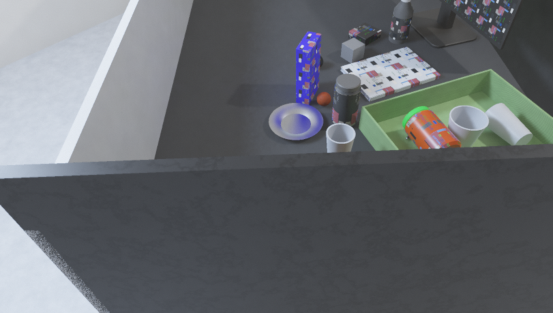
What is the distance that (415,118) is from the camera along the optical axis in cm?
99.4

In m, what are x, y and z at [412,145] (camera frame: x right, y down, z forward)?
(0.347, -0.027, 1.041)

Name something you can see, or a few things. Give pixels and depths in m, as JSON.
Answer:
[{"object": "cup", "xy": [507, 125], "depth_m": 0.998}, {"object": "box", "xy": [365, 33], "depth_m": 1.356}, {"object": "ball", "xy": [323, 98], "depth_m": 1.131}, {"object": "jar", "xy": [346, 99], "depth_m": 1.020}]

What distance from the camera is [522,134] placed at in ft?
3.198

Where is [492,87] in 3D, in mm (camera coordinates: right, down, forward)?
(600, -191, 1133)

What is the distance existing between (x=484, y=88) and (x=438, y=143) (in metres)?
0.353

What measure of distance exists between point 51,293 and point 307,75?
1306 mm

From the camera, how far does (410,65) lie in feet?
4.112

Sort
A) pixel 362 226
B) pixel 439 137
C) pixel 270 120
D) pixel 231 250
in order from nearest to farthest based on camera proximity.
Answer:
pixel 362 226, pixel 231 250, pixel 439 137, pixel 270 120

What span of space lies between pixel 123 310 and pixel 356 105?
70.3 centimetres

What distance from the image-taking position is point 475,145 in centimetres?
103.4

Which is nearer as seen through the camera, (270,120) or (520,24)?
(270,120)

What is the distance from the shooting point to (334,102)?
105.4 centimetres

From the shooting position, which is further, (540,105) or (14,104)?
(14,104)

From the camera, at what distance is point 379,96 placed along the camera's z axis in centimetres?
116.9

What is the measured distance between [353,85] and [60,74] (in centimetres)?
220.9

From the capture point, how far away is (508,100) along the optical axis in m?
1.092

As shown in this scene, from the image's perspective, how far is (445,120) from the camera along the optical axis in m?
1.097
